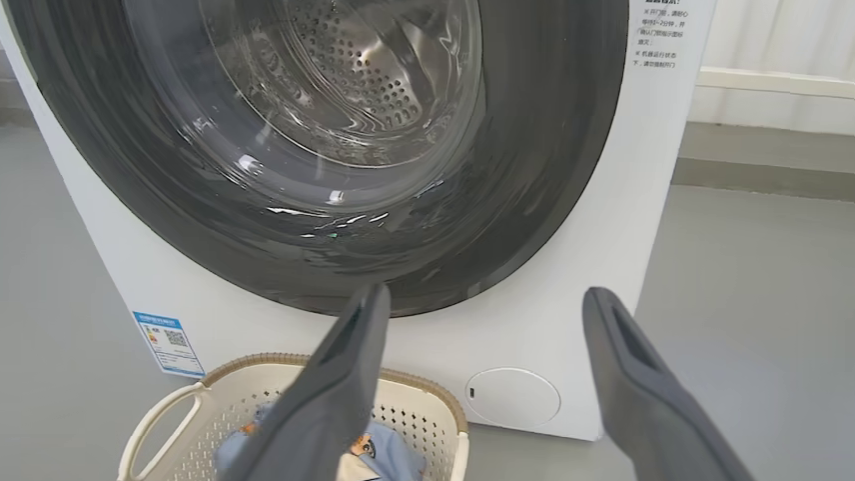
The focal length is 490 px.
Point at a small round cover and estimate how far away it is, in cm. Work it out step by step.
Pixel: (512, 394)
Edges: (463, 392), (560, 404)
Size in the image = √((560 - 463)² + (404 - 392)²) = 98 px
Real size ≈ 10.5 cm
Distance from the camera = focal length × real size / size in the image = 490 × 10.5 / 98 = 52.5 cm
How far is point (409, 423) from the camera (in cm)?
50.9
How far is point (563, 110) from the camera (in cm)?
31.5
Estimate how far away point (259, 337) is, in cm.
55.4
